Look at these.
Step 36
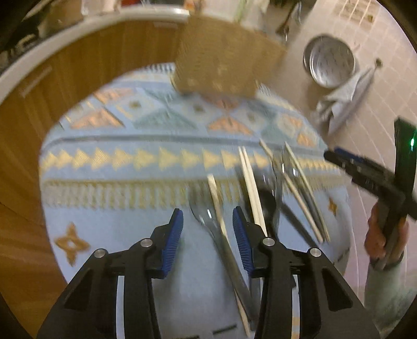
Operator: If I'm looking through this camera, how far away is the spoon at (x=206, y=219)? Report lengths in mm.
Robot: 166
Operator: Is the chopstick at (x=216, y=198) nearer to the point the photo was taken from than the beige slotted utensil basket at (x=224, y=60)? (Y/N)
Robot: Y
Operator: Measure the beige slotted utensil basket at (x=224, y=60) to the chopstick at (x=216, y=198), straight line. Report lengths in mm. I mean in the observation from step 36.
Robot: 222
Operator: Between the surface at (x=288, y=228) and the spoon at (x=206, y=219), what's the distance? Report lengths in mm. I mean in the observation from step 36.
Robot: 118
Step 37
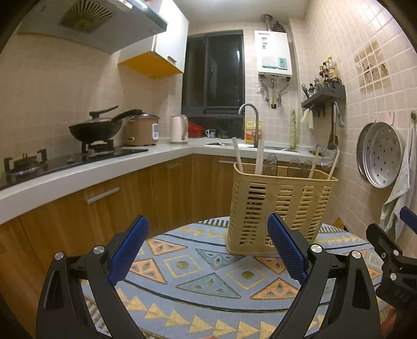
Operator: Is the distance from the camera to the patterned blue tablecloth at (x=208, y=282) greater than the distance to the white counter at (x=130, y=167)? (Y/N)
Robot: N
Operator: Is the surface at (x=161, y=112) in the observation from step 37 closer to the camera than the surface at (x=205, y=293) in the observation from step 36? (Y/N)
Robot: N
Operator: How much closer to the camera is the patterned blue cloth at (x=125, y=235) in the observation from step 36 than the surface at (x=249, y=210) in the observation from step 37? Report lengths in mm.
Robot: 100
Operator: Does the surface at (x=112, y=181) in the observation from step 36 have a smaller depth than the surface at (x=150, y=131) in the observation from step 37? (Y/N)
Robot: Y
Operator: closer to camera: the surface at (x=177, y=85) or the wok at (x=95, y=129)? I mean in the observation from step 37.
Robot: wok at (x=95, y=129)
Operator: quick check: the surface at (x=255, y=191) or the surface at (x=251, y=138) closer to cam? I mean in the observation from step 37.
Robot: surface at (x=255, y=191)
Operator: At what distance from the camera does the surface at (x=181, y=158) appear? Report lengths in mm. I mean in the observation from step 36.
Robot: 194
